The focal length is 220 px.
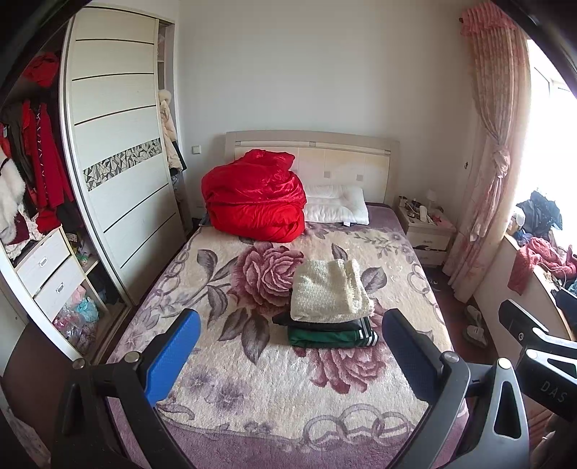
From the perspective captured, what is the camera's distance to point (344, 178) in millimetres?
2029

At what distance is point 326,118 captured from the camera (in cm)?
190.5

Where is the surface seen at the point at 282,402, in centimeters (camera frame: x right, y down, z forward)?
(-2.2, 48.6, 57.5)

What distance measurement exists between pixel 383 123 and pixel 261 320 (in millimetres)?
2095

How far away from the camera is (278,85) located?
1.77 m

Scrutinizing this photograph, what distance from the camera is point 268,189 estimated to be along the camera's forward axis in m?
1.41

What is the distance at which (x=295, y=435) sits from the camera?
0.48 metres

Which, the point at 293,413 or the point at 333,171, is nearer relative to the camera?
the point at 293,413

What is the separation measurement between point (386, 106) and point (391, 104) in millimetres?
71

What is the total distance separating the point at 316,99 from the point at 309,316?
79.46 inches

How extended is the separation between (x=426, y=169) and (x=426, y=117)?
23.05 inches

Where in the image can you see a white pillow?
(335, 209)

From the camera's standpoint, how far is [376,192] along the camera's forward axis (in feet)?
6.77

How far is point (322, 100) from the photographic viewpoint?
1809 mm

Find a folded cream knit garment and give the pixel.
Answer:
(330, 292)

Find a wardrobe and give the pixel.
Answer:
(119, 162)

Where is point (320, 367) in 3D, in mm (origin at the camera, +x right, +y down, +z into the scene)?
(105, 414, 685)

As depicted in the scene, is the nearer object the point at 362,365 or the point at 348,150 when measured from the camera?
the point at 362,365

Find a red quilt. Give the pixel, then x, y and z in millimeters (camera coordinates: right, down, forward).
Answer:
(256,196), at (-214, -324, 1390)

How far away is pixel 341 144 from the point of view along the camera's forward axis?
187.1cm

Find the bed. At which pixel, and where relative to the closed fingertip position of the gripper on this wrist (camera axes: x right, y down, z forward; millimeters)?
[252,389], offset (-121, 426, 478)

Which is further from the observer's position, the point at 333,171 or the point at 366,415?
the point at 333,171
